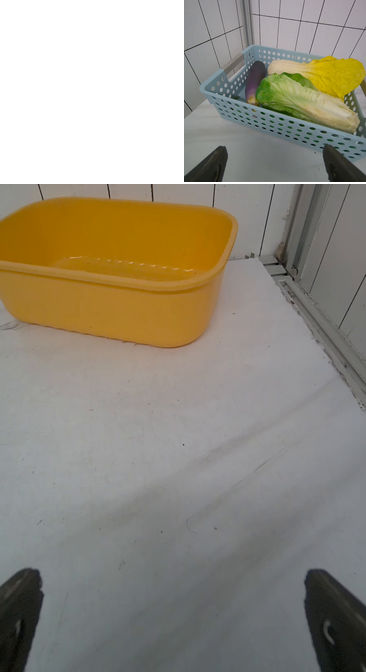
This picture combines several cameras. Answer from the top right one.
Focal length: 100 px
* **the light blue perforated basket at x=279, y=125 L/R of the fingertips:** right
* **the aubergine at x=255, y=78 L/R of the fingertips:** left
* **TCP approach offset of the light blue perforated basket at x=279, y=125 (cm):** 5.6
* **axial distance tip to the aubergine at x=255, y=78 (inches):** 6.0
